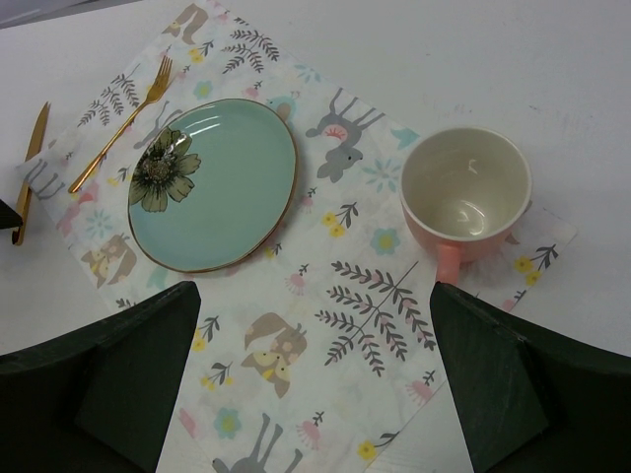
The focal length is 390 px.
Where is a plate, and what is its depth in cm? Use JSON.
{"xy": [212, 187], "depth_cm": 41.8}
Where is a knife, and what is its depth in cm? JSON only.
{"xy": [36, 135], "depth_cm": 54.0}
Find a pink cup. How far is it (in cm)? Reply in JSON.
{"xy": [465, 192], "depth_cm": 33.0}
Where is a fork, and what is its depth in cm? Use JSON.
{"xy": [123, 123], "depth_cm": 49.7}
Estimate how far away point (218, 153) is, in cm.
43.0
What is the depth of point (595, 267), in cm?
29.8
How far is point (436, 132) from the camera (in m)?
0.261
